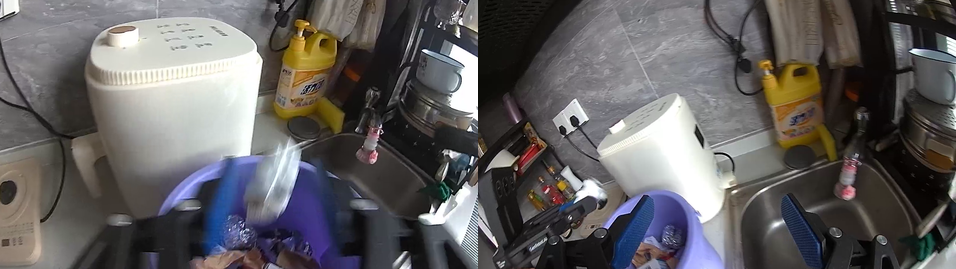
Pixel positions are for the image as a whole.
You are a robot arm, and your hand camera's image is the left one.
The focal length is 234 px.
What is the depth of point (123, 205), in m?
0.296
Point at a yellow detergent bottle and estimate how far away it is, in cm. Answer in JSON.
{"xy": [306, 76], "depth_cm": 51.8}
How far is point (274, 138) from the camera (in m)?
0.515
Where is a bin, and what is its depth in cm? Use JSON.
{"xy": [312, 214], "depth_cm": 24.1}
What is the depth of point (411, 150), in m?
0.512
